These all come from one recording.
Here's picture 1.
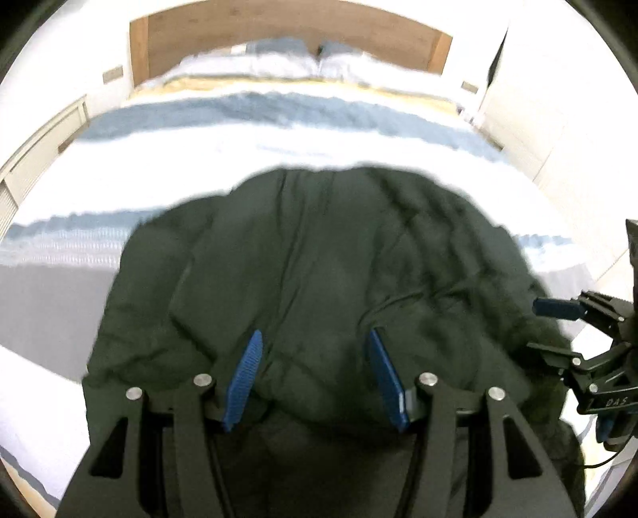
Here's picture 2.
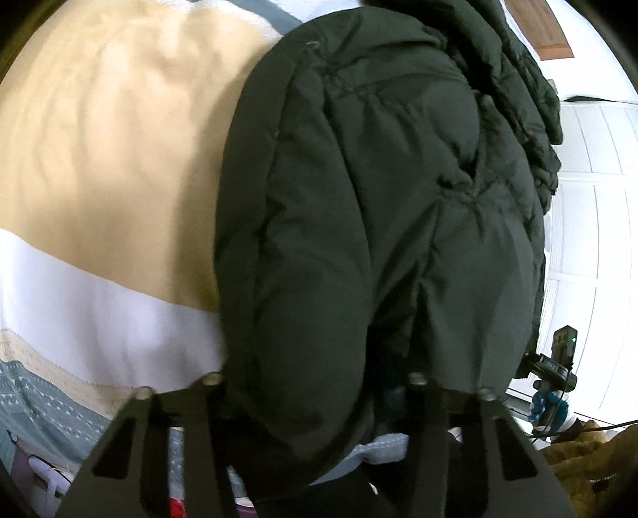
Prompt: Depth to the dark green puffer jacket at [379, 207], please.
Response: ~11.2 cm.

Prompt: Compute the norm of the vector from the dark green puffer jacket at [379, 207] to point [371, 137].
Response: ~4.0 cm.

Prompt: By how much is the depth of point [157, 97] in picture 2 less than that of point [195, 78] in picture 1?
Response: 62.0 cm.

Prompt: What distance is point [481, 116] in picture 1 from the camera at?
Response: ~127.5 cm.

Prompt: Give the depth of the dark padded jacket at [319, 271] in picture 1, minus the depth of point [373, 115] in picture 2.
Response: 4.6 cm.

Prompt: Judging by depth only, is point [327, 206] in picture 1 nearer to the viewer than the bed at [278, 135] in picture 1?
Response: Yes.

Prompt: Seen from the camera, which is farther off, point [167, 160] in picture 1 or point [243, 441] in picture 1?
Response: Point [167, 160] in picture 1.

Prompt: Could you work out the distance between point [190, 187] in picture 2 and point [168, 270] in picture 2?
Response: ~4.4 cm.

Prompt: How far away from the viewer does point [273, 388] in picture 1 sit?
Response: ~12.5 cm.

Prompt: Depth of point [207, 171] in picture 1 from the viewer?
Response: ~36.6 cm.

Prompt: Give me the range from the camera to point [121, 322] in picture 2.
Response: ~9.6 cm.

